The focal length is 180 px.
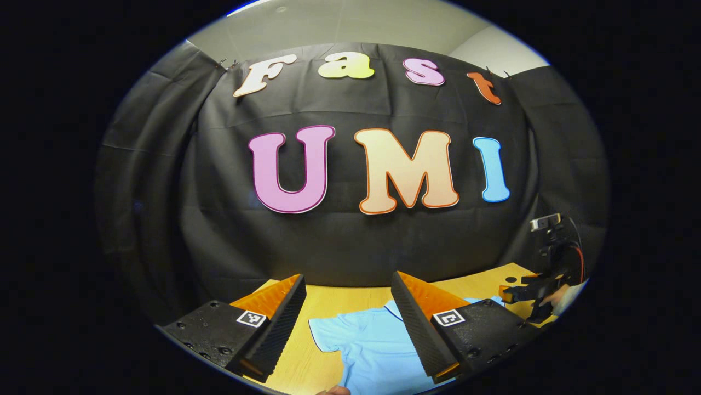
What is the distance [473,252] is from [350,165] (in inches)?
22.72

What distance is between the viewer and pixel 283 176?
542 millimetres

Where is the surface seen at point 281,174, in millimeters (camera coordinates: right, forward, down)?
(-226, 543, -95)

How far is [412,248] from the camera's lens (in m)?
0.528

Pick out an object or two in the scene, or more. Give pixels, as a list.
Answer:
- shirt [372,345]

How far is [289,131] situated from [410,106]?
1.518 ft

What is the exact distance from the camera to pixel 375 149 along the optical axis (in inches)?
20.84

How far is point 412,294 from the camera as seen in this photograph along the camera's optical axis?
0.099 meters

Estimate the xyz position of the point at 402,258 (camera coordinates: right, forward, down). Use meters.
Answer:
(0.172, 0.532, 0.217)

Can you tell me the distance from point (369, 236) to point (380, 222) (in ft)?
0.192

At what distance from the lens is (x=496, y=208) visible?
0.499m

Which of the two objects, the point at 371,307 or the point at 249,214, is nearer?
the point at 371,307

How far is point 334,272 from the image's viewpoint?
0.547 m

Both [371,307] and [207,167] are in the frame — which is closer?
[371,307]

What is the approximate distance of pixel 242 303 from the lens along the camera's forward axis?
0.253 feet

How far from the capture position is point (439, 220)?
1.701ft

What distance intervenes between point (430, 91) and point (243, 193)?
2.871 ft
